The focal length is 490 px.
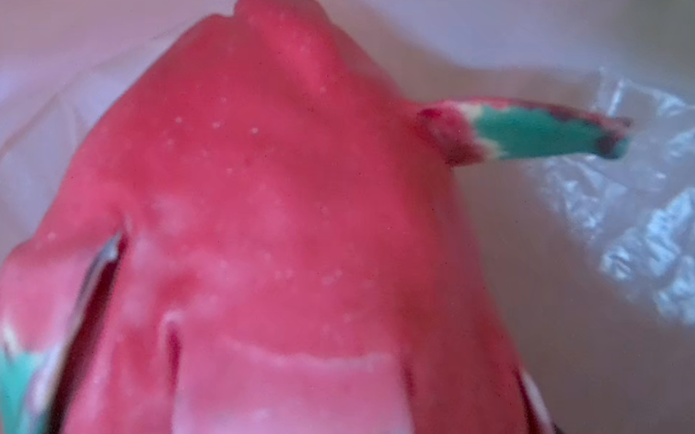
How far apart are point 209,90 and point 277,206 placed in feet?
0.065

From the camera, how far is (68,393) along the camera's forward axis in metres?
0.062

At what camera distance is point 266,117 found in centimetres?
6.5

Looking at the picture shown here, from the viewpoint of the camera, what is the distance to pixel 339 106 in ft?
0.225

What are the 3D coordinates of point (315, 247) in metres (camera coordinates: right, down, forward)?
(-0.004, 0.003, 0.061)

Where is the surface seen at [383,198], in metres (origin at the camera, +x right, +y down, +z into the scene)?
(0.004, -0.003, 0.066)

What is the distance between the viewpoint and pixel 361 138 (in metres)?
0.068

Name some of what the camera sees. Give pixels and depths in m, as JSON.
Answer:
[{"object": "pink-and-green dragon fruit", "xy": [274, 252], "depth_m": 0.061}]

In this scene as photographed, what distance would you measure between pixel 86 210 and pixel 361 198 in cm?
3.7

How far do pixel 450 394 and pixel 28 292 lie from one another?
0.055 metres

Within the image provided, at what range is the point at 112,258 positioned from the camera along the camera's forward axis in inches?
2.43

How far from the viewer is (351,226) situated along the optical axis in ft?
0.207

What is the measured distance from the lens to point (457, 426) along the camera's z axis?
0.220 ft

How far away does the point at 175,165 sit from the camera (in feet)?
0.208

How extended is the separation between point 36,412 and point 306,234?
0.131 feet
